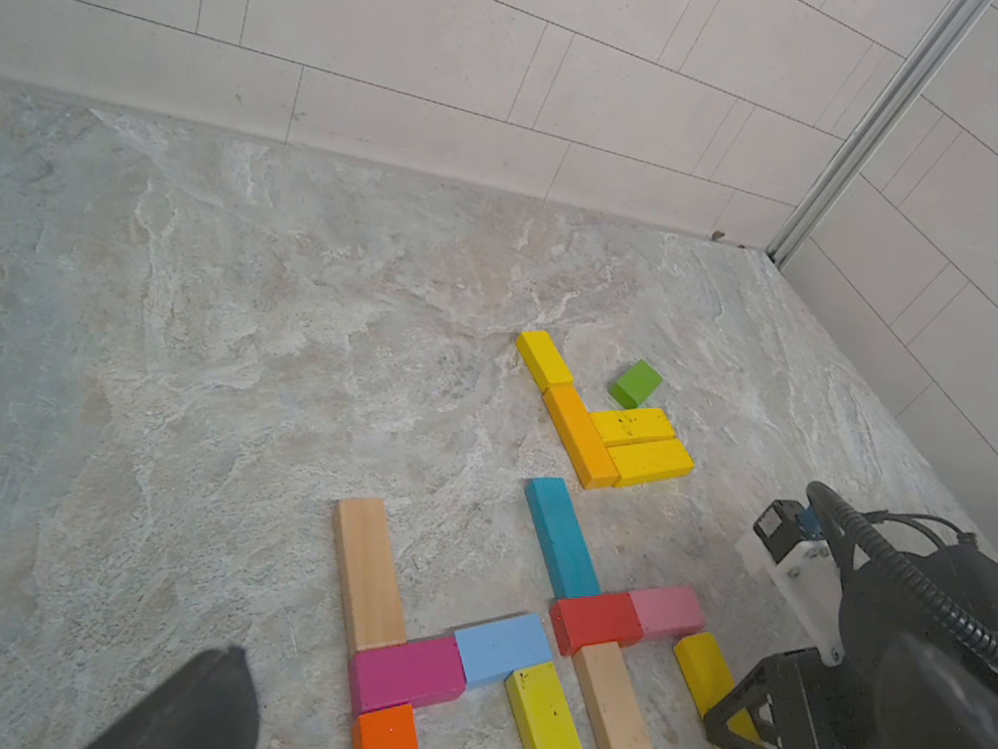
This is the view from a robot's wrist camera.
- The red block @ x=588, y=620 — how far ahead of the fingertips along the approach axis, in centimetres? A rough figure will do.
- Approximately 24 centimetres.
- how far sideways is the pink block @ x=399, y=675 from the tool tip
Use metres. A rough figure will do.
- Something like 0.09 metres to the left.
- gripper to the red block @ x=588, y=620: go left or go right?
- Right for the red block @ x=588, y=620.
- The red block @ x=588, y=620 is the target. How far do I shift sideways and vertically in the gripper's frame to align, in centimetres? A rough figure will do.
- It's 1 centimetre to the right and 29 centimetres down.
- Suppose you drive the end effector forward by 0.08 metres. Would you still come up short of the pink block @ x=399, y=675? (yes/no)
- yes
